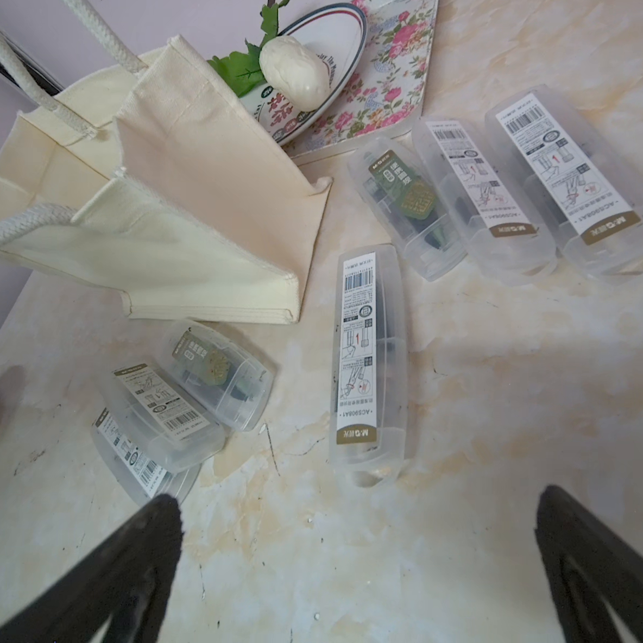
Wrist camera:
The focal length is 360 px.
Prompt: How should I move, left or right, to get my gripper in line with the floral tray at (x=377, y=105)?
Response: right

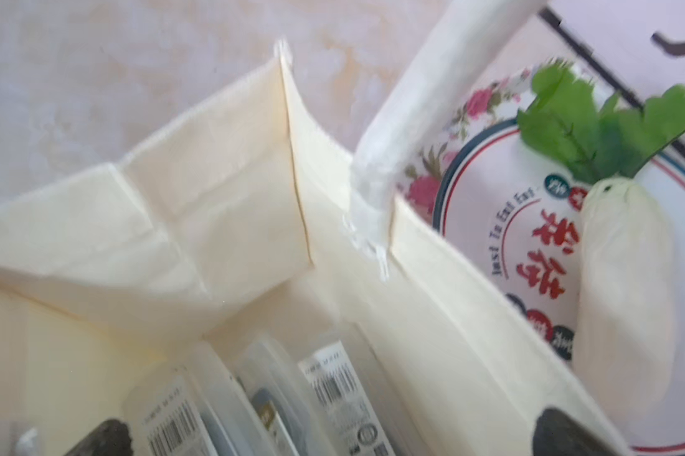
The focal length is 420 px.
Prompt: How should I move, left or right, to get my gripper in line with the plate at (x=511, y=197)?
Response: right

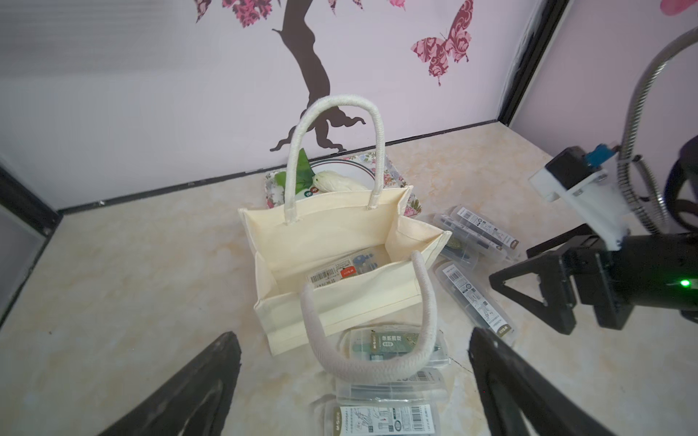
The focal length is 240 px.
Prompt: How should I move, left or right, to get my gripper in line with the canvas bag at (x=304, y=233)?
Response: left

